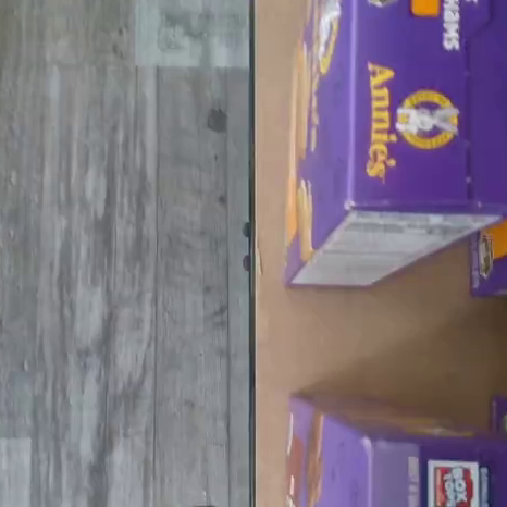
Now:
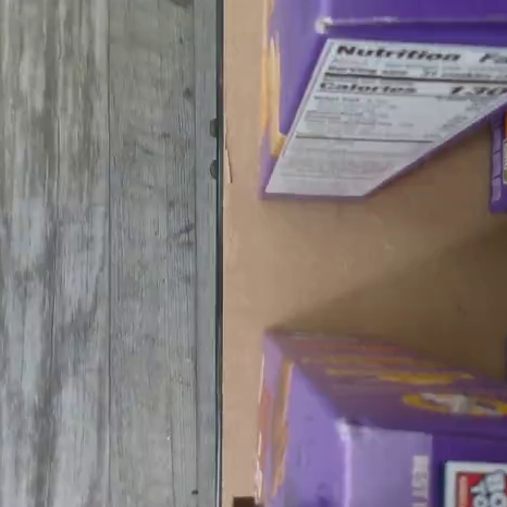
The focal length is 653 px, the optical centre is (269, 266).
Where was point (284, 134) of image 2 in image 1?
[314, 249]
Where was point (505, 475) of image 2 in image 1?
[463, 469]
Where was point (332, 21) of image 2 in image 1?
[354, 204]
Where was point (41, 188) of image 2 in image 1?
[101, 277]
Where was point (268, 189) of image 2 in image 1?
[293, 281]
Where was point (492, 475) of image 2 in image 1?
[455, 469]
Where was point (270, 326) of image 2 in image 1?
[295, 392]
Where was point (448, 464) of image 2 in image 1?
[429, 461]
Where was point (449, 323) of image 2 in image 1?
[442, 388]
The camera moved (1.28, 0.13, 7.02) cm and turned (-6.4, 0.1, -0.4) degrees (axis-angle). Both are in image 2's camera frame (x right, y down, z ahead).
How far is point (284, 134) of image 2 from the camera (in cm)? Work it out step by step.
Same point in image 1: (314, 249)
Lens distortion: small
Without the rotation = (314, 249) rotated by (6.4, -0.1, 0.4) degrees = (314, 176)
Shift in y = 176 − 134 = 42 px
Pixels from centre = 176 − 266 = -90 px
Depth = (focal length × move down − pixels from centre × move ahead) ÷ shift = (653 × 0.13 − (-90) × 7.02) ÷ 42 = (84.89 − (-631.8)) ÷ 42 = 716.69 ÷ 42 = 17.1 cm
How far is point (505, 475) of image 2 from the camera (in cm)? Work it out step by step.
Same point in image 1: (463, 469)
Lens distortion: small
Without the rotation = (463, 469) rotated by (6.4, -0.1, 0.4) degrees = (455, 393)
Shift in y = 393 − 475 = -82 px
Pixels from centre = 393 − 266 = 127 px
Depth = (focal length × move down − pixels from centre × move ahead) ÷ shift = (653 × 0.13 − 127 × 7.02) ÷ (-82) = (84.89 − 891.54) ÷ (-82) = -806.65 ÷ (-82) = 9.8 cm
